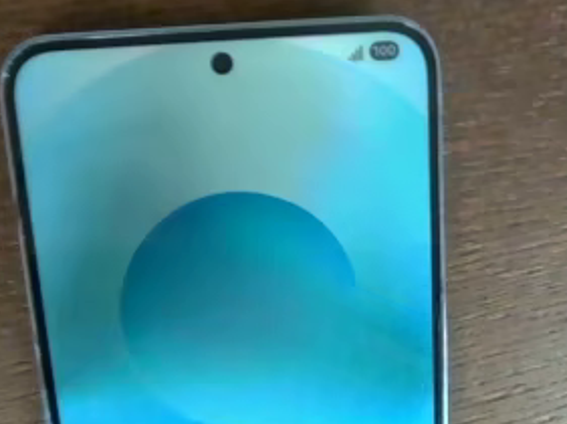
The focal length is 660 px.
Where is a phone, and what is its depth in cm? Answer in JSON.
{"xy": [224, 148], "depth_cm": 10.8}
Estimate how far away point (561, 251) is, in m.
0.13
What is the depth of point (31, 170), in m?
0.11
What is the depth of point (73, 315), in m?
0.11
